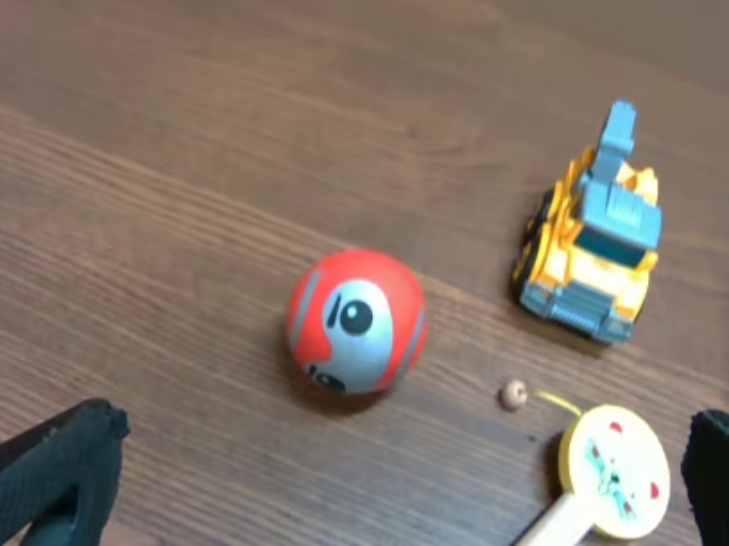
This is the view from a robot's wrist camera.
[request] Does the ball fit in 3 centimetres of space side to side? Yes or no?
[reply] no
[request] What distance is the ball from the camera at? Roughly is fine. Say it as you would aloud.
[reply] twenty-two centimetres
